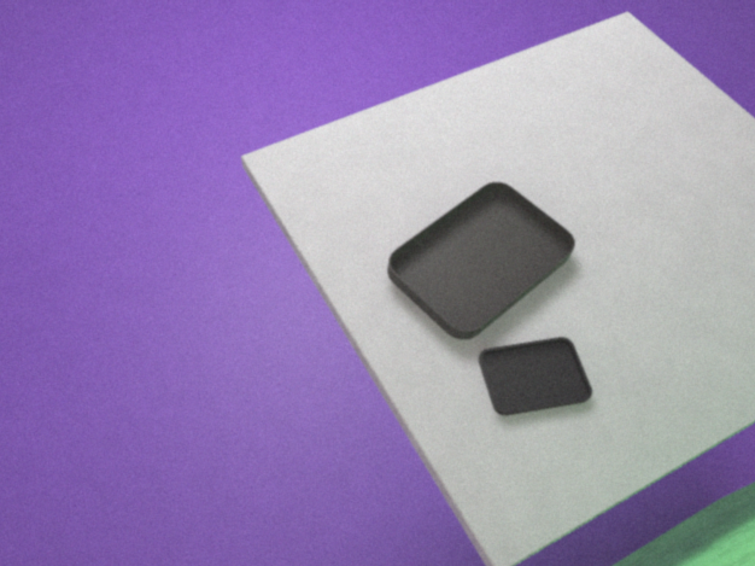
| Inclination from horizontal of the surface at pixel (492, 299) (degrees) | 0 |
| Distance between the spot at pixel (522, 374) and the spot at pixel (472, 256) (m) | 0.215 |
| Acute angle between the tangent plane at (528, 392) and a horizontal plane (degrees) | 0 |
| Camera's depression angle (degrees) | 56 |
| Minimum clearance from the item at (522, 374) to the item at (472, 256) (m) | 0.027 |
